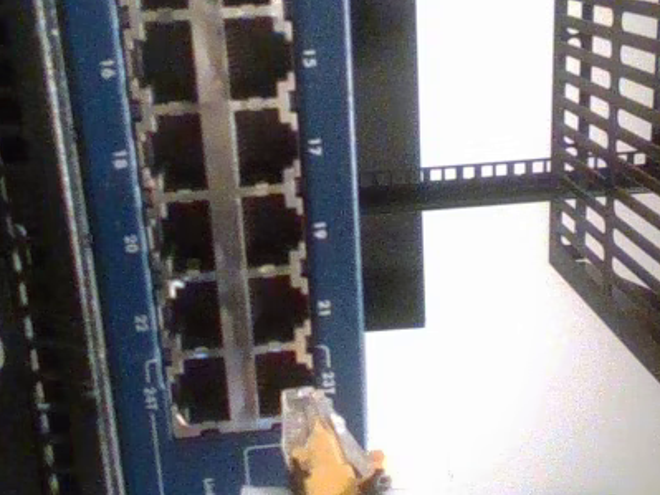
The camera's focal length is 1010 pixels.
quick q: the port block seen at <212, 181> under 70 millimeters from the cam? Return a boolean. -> false
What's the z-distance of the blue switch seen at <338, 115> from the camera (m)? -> about 0.164 meters
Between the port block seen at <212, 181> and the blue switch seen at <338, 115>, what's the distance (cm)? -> about 2.3 centimeters
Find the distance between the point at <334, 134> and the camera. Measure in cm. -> about 16.5 centimeters
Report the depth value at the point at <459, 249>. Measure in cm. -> about 289.8 centimeters
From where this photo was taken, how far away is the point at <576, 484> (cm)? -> about 320.7 centimeters
